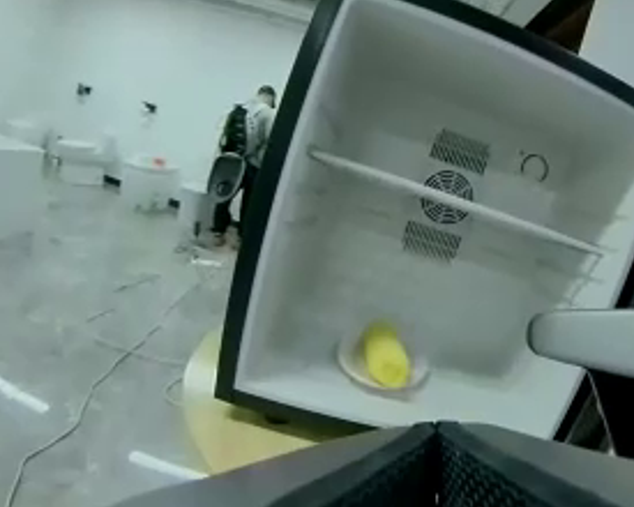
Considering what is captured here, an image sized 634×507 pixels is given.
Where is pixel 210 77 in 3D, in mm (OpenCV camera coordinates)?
(-1259, -1939, 3805)

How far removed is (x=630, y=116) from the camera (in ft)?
0.837

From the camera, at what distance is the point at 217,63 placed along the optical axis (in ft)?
12.362

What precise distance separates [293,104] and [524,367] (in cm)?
45.6

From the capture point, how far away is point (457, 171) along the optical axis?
486 mm

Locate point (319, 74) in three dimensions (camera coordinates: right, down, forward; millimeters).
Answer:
(-4, -162, 304)

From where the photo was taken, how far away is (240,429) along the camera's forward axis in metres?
0.375

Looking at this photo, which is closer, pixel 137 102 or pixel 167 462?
pixel 167 462

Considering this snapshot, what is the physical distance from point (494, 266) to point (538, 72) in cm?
31.1

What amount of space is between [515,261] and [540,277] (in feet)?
0.178

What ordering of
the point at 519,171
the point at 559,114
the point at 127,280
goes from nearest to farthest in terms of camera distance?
the point at 559,114 < the point at 519,171 < the point at 127,280

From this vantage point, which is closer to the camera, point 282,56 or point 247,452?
point 247,452

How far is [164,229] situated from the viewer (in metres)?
3.368

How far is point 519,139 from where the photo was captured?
453 mm

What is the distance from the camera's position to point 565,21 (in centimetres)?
183.1

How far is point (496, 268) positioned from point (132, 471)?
3.987 ft

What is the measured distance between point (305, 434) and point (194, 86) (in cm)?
427.4

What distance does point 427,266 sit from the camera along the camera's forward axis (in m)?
0.520

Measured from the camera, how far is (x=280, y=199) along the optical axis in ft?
1.085

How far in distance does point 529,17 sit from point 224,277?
303.1 centimetres

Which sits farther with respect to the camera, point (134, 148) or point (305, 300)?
point (134, 148)

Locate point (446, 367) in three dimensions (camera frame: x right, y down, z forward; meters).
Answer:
(0.193, 0.181, 0.499)

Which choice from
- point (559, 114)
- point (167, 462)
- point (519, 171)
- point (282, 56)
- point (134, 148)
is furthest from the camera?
point (134, 148)
